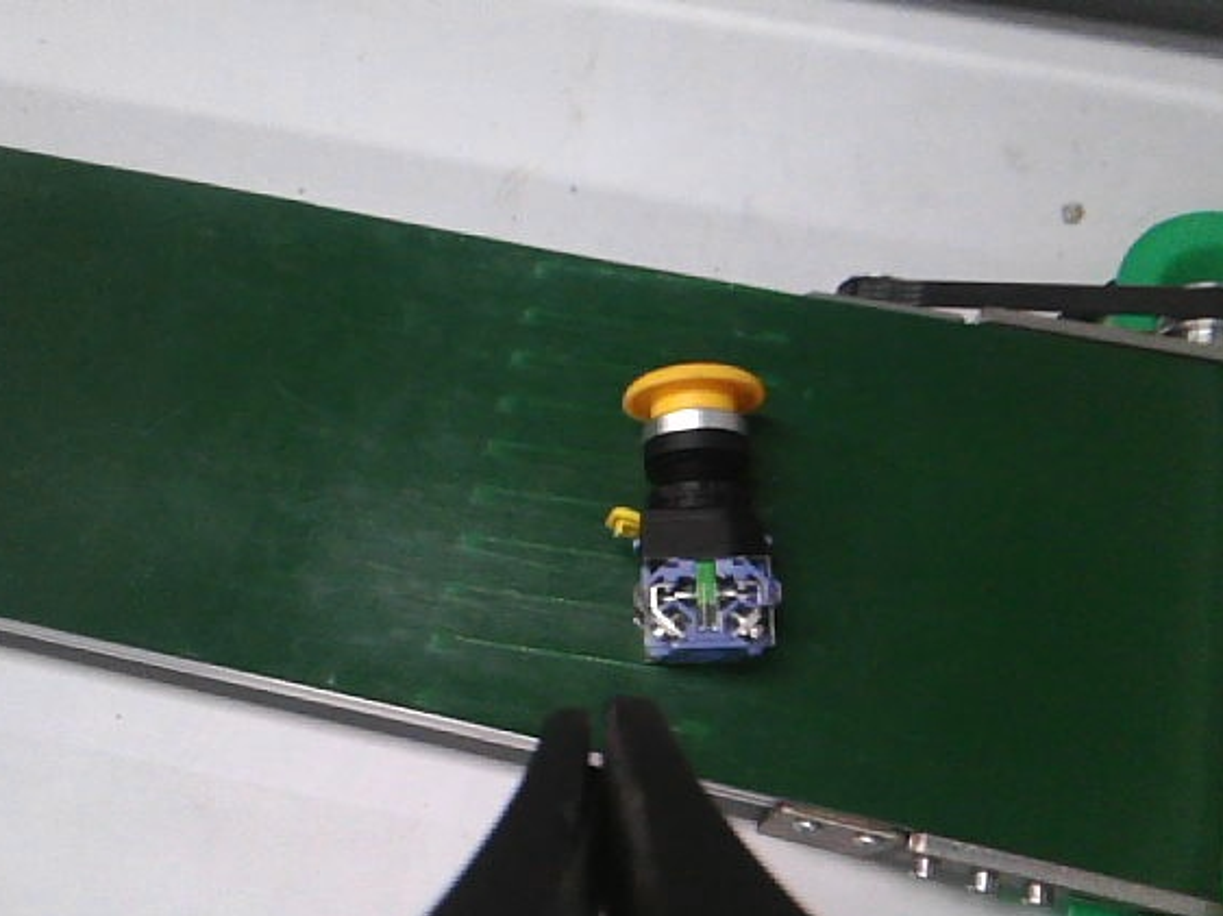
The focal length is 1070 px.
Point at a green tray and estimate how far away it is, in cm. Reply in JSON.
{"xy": [253, 434], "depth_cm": 31.3}
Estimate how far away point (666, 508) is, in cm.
28.2
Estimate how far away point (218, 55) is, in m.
0.446
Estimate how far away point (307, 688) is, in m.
0.291
